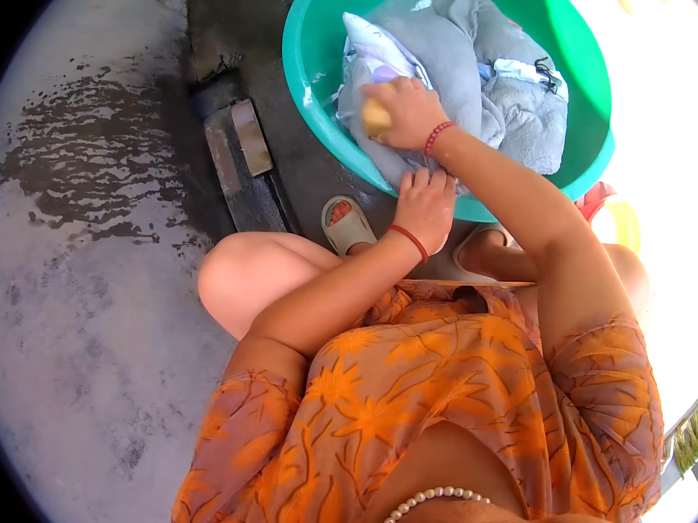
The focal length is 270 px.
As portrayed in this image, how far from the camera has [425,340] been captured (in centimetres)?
23.1

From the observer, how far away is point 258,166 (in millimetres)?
647

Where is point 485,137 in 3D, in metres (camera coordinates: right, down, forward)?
(0.245, -0.229, 0.408)

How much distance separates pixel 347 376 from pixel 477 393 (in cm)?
10.3

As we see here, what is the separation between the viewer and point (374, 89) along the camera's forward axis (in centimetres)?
34.5

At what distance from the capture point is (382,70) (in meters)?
0.385

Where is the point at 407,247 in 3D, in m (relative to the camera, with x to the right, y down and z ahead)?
(0.073, -0.017, 0.332)

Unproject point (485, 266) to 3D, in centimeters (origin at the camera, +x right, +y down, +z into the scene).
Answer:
(30.2, 1.0, 54.5)

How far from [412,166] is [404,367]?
1.105 ft

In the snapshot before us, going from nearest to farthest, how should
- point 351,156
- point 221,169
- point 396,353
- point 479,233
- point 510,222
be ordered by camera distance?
1. point 396,353
2. point 510,222
3. point 351,156
4. point 479,233
5. point 221,169

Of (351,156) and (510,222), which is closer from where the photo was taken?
(510,222)

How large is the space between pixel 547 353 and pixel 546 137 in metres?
0.427

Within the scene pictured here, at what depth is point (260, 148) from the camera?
0.638 meters

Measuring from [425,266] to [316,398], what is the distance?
1.759ft

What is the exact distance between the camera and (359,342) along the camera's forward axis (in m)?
0.244

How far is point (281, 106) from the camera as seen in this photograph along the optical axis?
0.628 m

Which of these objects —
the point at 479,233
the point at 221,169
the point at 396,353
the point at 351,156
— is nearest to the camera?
the point at 396,353

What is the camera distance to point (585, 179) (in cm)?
36.4

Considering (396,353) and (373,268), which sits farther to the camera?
(373,268)

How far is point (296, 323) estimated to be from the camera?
0.971ft

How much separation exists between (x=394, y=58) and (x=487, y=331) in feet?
1.633

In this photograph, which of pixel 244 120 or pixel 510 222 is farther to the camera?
pixel 244 120

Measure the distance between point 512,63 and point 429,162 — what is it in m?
0.321
